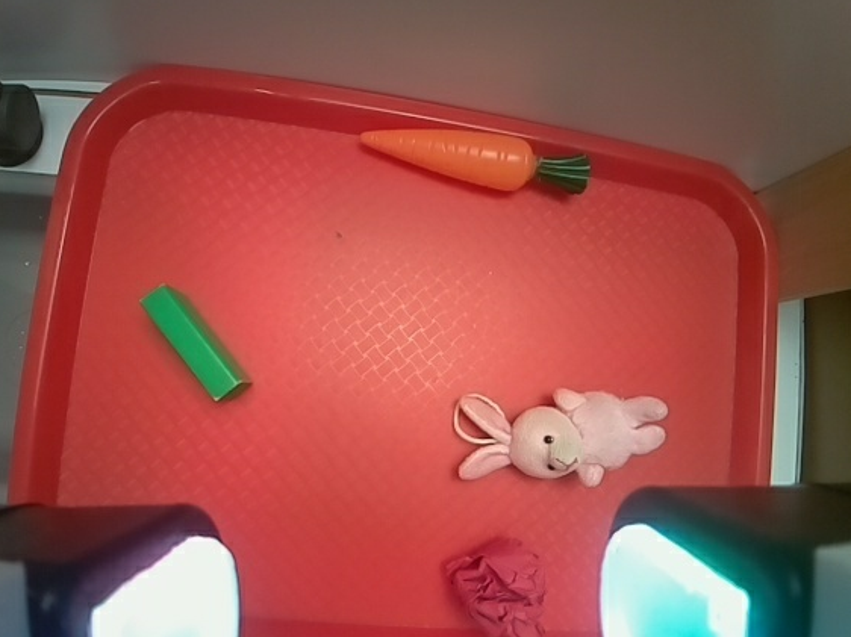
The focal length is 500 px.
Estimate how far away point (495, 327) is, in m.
0.281
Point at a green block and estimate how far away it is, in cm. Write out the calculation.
Pixel: (194, 342)
Opposite edges: (154, 289), (234, 394)
Size in pixels = sqrt((234 - 154)^2 + (394 - 289)^2) = 132 px
Real size: about 6.4 cm
Distance from the camera = focal length * real size / size in pixels = 500 * 6.4 / 132 = 24.2 cm
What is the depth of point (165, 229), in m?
0.264
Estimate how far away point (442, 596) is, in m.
0.268
